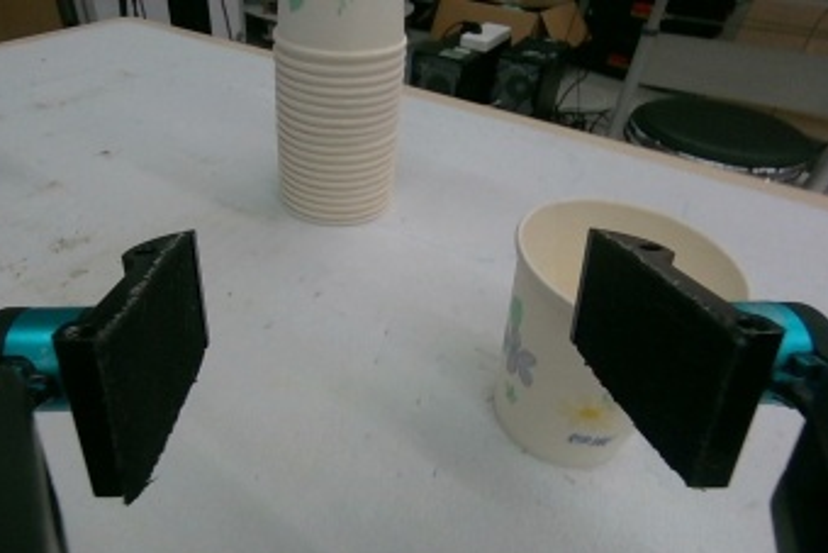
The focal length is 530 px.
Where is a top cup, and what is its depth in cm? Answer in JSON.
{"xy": [327, 25], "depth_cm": 25.0}
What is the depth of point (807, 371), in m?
0.075
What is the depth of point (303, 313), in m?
0.260
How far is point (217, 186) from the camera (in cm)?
35.2
